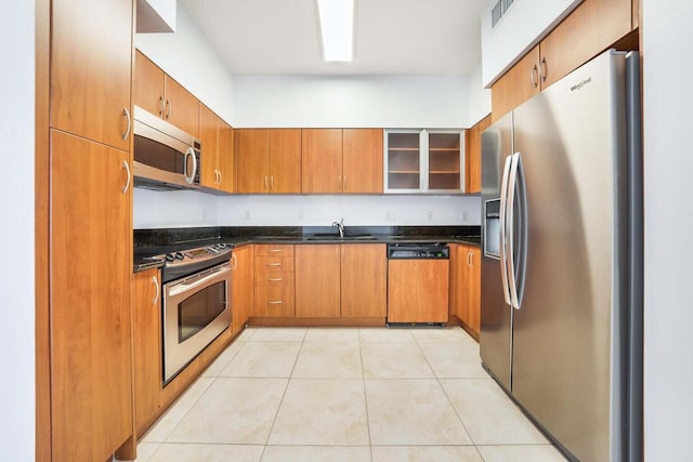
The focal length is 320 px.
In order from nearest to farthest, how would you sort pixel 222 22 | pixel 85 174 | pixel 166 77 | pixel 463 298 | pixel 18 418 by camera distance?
pixel 18 418, pixel 85 174, pixel 166 77, pixel 222 22, pixel 463 298

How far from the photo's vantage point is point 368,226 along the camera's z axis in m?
3.79

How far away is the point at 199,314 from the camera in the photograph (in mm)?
2182

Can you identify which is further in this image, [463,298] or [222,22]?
[463,298]

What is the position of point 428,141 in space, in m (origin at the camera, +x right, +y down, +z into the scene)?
(0.90, -0.99, 3.55)

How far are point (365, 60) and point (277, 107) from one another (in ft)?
3.49

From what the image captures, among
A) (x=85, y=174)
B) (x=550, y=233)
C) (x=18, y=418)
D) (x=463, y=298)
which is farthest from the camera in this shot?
(x=463, y=298)

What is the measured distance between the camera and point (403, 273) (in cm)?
325

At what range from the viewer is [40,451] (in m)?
0.96

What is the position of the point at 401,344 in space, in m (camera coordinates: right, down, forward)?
(0.48, 1.00, 2.83)

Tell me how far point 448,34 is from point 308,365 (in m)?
2.96

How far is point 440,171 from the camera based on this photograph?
11.7 feet

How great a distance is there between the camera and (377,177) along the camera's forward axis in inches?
138

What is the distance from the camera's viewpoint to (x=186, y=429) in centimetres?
168

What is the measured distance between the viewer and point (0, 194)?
86 centimetres

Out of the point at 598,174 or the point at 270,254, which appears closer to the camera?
the point at 598,174

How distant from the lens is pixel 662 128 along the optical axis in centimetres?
100

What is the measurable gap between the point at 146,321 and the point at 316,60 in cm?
279

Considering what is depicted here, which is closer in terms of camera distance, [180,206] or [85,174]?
[85,174]

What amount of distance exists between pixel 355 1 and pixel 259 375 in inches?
102

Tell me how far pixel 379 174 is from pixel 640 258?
2.54 meters

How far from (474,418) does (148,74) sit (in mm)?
2760

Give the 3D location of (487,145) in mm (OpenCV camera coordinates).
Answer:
(937, -567, 2131)
